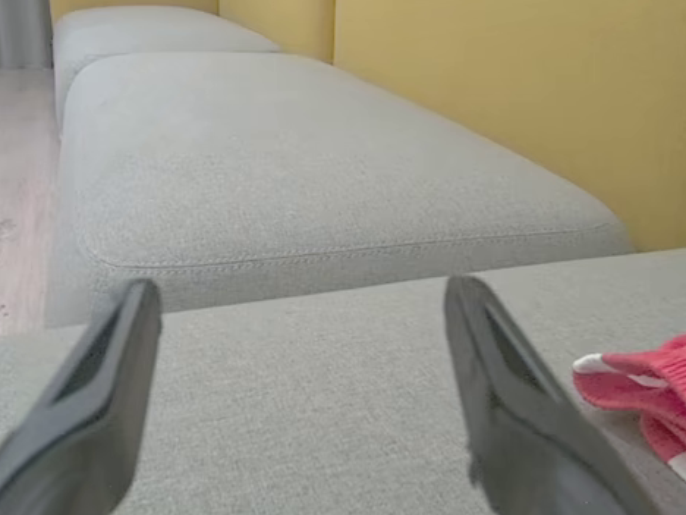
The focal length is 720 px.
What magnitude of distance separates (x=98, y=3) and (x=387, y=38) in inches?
66.92

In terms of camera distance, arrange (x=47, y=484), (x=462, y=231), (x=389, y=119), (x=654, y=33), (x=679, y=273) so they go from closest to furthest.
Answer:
(x=47, y=484), (x=679, y=273), (x=462, y=231), (x=654, y=33), (x=389, y=119)

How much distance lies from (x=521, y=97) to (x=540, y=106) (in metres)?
0.044

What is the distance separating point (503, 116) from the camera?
40.48 inches

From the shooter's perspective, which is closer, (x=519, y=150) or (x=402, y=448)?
(x=402, y=448)

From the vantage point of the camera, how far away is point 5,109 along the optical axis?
99.44 inches

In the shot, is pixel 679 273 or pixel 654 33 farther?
pixel 654 33

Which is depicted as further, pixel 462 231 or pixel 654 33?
pixel 654 33

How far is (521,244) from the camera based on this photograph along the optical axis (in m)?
0.672

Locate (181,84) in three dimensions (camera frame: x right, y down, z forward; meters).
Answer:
(-0.253, -0.271, 1.102)

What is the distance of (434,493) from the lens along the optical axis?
0.267 meters

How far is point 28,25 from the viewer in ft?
10.783

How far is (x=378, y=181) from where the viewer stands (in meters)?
0.704

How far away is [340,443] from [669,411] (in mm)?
125

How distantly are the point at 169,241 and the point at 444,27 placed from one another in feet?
2.462

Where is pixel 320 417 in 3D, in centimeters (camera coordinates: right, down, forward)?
(-1.0, 6.9, 30.9)

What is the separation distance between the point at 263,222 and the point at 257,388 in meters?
0.311

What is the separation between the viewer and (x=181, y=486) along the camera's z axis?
265 millimetres

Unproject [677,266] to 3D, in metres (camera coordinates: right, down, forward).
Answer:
(0.235, 0.006, 0.516)

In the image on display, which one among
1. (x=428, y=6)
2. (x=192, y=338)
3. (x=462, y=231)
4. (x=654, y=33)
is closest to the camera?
(x=192, y=338)

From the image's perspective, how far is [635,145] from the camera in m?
0.805

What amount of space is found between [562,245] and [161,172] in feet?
1.296

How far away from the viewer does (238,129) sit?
2.751 feet
